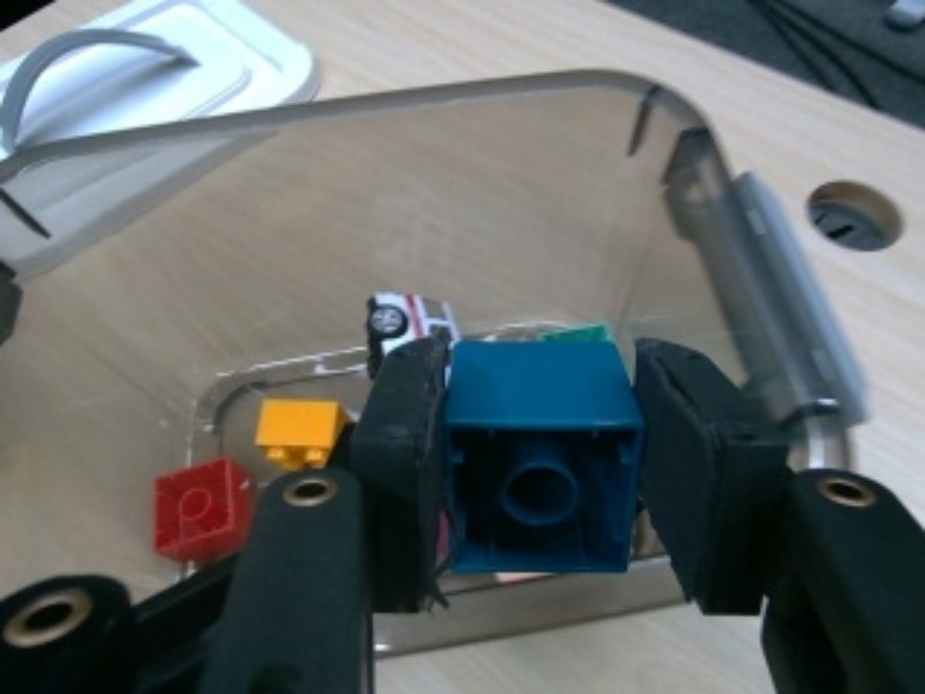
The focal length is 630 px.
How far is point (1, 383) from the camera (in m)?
0.195
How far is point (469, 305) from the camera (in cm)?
30.8
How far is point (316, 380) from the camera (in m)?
0.300
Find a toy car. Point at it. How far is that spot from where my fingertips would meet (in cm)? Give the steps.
Where the fingertips would meet: at (537, 383), depth ≈ 11.2 cm
Toy car: at (409, 316), depth ≈ 26.9 cm
Forward = object depth − fingertip depth = 26.9 − 11.2 = 15.7 cm
Right of the fingertips ≈ -4.2 cm
Down from the fingertips ≈ -1.9 cm
Total distance = √(forward² + right² + down²) = √(15.7² + (-4.2)² + (-1.9)²) = 16.4 cm
